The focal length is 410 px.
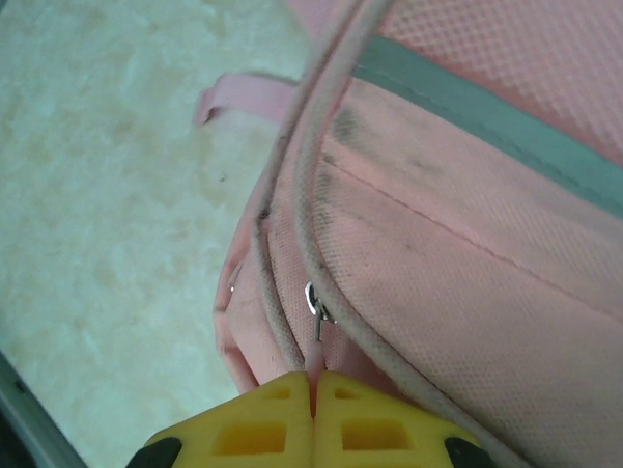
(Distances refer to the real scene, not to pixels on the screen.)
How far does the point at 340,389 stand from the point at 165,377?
187mm

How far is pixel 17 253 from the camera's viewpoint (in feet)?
1.053

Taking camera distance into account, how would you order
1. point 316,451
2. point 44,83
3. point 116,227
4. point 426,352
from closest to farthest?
point 316,451 → point 426,352 → point 116,227 → point 44,83

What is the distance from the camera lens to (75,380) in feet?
0.866

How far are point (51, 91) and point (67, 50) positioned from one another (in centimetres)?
4.1

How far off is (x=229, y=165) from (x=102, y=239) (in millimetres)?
112

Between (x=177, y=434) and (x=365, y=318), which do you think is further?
(x=365, y=318)

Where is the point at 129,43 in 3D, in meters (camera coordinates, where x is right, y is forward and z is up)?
(-0.146, 0.325, 0.153)

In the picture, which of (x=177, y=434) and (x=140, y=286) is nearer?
(x=177, y=434)

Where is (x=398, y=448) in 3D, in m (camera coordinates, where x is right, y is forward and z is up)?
(0.015, 0.069, -0.037)

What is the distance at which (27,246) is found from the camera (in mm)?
317

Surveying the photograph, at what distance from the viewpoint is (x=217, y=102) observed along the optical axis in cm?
26.9

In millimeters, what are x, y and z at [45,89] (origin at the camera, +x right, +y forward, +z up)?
(-238, 360, 129)

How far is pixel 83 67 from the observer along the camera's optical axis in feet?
1.125

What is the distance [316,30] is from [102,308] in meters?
0.225

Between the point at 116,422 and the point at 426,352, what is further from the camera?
the point at 116,422

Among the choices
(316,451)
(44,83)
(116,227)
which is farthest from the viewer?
(44,83)

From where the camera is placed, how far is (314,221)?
0.318 ft

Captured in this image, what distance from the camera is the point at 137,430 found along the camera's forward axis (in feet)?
0.772

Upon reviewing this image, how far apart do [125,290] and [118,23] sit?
8.97 inches

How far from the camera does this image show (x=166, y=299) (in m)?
0.249

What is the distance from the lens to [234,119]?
0.260 metres

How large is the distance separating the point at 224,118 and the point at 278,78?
0.043 m
